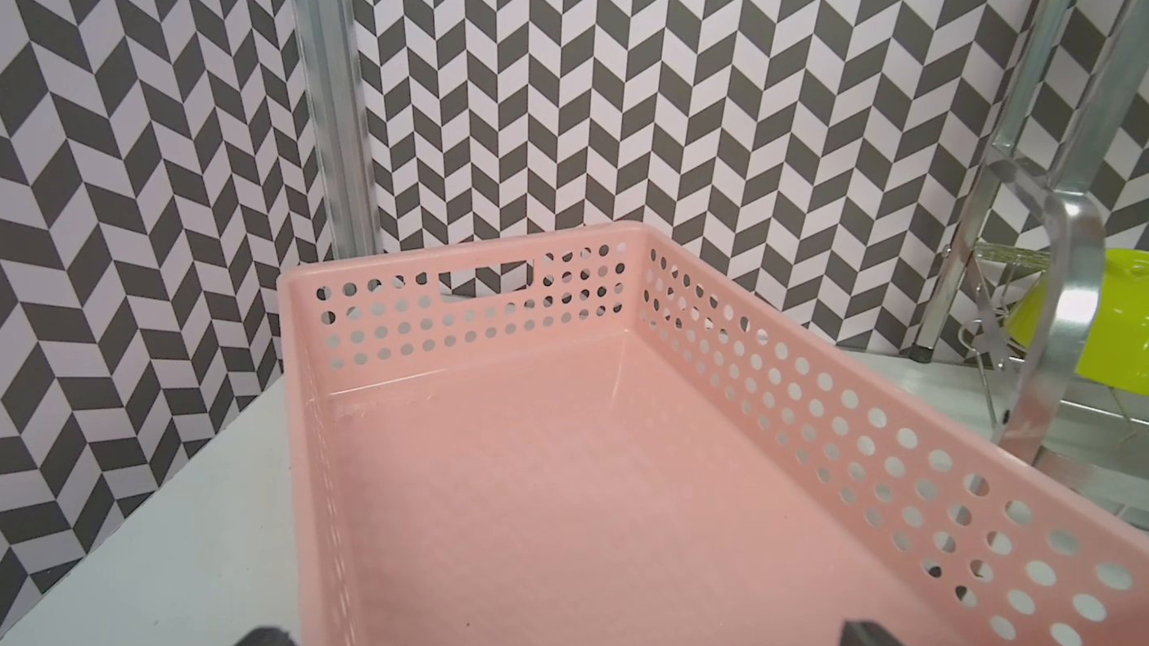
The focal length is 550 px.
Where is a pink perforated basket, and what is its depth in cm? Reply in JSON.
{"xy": [632, 482], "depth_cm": 30.1}
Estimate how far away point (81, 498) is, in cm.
31.1
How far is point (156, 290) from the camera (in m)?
0.346
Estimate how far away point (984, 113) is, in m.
0.393
